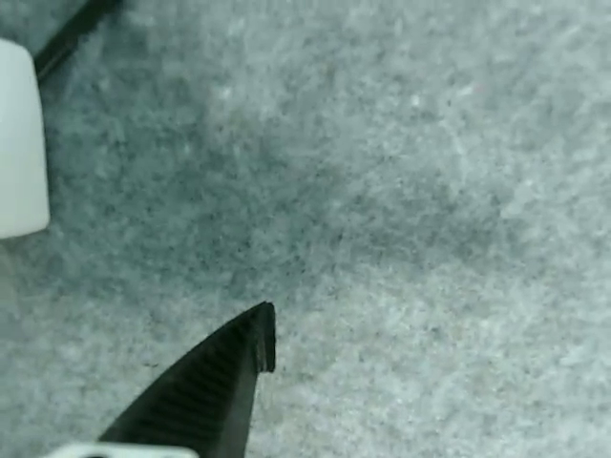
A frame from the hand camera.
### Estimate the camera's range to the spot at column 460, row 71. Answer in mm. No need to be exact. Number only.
119

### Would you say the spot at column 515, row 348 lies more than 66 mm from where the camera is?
Yes

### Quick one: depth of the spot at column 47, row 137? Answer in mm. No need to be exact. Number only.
118

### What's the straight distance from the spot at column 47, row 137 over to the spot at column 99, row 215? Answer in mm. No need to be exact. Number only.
25

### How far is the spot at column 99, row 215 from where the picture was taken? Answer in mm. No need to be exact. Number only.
123

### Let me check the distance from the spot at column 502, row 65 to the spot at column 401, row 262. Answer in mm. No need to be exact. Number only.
62

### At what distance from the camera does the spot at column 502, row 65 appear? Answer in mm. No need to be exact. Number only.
120

